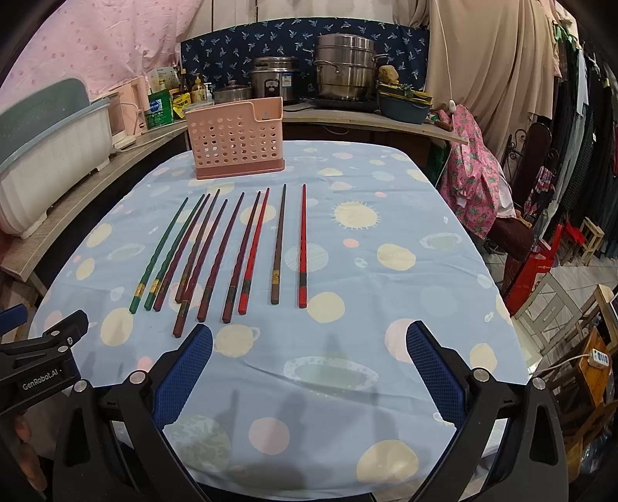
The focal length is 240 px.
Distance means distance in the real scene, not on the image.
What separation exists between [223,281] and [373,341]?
16.2cm

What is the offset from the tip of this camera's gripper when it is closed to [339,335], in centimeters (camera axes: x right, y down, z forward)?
(2.4, 2.9, 7.0)

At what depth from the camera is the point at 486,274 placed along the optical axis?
246 millimetres

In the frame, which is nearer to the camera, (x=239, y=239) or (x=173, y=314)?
(x=173, y=314)

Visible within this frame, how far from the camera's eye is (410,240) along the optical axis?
0.29m

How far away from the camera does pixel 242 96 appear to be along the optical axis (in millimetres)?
891

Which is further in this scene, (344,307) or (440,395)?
(344,307)

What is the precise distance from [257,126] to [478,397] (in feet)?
1.51

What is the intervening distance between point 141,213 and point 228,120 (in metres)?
0.23

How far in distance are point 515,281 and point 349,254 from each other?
3.981ft

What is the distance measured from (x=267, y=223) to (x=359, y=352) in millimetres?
207

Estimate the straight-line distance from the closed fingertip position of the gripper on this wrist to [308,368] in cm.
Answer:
7.1

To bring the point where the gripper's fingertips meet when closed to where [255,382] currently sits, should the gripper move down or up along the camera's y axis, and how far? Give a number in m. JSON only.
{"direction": "down", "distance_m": 0.060}

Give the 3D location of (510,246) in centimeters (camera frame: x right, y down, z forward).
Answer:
(88.9, -5.8, 79.0)

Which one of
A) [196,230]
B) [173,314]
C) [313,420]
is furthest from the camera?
[196,230]

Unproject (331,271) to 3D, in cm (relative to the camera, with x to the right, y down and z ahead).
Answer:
(2.3, 1.3, 25.4)

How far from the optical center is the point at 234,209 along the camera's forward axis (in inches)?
13.53

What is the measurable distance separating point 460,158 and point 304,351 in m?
1.06

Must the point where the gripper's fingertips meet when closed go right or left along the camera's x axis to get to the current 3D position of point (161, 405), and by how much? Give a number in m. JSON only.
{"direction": "left", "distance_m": 0.051}

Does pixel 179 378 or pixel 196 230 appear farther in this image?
pixel 196 230

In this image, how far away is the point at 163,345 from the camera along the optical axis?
0.608 feet

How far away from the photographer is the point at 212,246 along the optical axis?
0.28 m

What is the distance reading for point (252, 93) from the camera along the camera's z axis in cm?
92.3

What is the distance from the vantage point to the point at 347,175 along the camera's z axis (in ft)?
1.40

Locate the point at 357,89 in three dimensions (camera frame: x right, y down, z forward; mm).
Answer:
(200, -729, 823)

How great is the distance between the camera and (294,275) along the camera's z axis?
0.25 meters

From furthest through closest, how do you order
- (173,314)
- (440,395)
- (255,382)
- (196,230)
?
(196,230) → (173,314) → (255,382) → (440,395)
